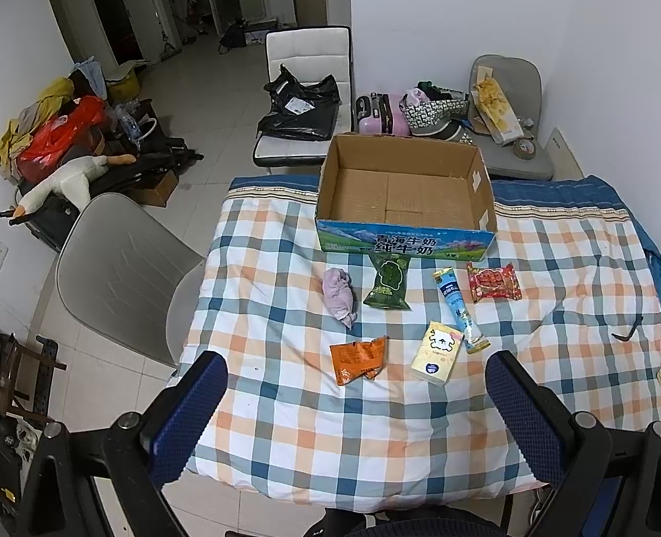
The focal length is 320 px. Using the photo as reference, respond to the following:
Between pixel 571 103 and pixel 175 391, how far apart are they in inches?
61.78

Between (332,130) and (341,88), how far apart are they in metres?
0.265

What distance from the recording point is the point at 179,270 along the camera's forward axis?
38.91 inches

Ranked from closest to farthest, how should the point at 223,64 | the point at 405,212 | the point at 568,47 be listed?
the point at 405,212, the point at 568,47, the point at 223,64

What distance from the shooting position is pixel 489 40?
1.024 m

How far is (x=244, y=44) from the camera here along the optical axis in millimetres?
3159

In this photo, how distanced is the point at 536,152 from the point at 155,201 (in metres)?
2.208

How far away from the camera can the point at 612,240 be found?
570mm

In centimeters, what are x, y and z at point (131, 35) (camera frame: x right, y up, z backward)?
(-309.4, 341.2, -304.3)

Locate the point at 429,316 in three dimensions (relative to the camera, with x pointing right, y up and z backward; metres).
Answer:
(0.181, -0.089, -0.559)

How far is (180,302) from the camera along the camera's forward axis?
971 mm

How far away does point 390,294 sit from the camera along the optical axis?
552mm

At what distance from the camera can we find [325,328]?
0.559 metres

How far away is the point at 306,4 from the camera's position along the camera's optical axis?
291.8 cm

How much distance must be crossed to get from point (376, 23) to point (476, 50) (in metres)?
0.476

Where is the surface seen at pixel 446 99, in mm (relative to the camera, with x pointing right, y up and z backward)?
(525, 791, -1246)

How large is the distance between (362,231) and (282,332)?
23.3cm

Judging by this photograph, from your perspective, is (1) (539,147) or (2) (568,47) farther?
(1) (539,147)

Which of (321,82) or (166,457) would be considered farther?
(321,82)

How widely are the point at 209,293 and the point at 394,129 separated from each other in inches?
41.77

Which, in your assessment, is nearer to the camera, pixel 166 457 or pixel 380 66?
pixel 166 457

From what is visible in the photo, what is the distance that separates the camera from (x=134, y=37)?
10.124 feet

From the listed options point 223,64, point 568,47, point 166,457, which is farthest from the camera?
point 223,64
